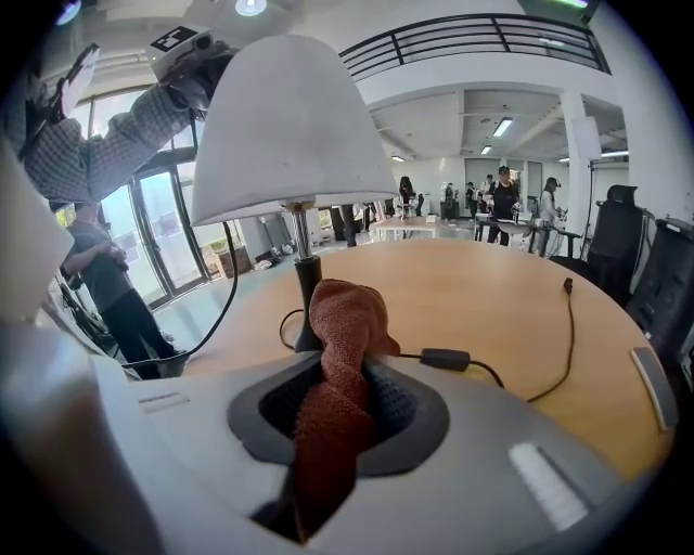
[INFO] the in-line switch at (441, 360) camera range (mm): 169
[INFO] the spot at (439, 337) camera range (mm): 216
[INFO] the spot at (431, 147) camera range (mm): 4244
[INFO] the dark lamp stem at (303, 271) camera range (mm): 214
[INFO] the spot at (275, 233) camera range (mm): 3585
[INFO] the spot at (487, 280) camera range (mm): 319
